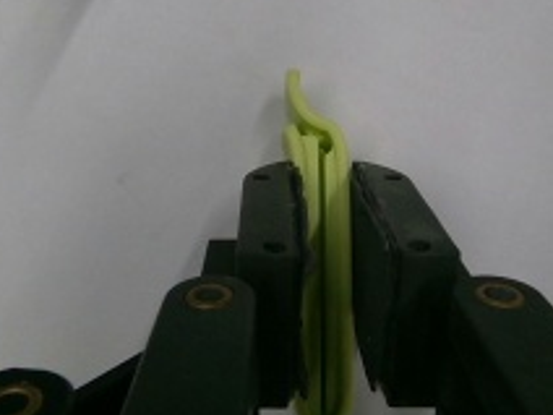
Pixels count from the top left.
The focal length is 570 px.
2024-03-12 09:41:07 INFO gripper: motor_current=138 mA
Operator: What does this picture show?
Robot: It shows a black gripper holding a thin yellow-green piece of plastic against a plain pale background.
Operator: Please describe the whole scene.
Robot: Two black gripper jaws hold a thin yellow-green plastic item, which looks like a bag clip, upright between them. The top of the item curves out above the jaws. The background is a plain pale grey surface.
Operator: Estimate the distance from the camera to pixel 463,343.
Robot: around 6.9 centimetres
Operator: How far away does pixel 403,157 sit from the point where this was shot?
Robot: around 11.4 centimetres
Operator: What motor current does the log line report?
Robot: The log line reports a motor current of 138 mA.
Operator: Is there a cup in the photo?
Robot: No, there is no cup in view.
Operator: In terms of distance to the camera, which is greater: the thin yellow-green plastic clip near 324,251 or pixel 103,160?
Robot: pixel 103,160
